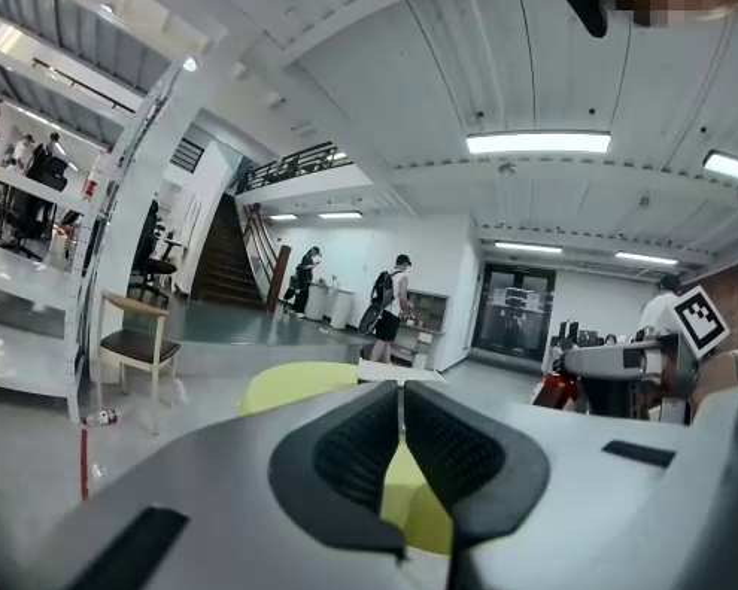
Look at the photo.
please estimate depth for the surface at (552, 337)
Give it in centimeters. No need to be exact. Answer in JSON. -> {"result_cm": 415}
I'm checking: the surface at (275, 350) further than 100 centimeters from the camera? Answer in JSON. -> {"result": true}
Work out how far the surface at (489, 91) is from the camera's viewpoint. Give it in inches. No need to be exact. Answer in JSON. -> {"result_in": 51}
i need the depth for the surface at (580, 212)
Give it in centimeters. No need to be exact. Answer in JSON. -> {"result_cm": 236}
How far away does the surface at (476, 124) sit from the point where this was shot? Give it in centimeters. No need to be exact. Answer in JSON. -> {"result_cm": 171}
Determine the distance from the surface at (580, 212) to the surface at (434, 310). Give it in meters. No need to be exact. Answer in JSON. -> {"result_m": 2.82}
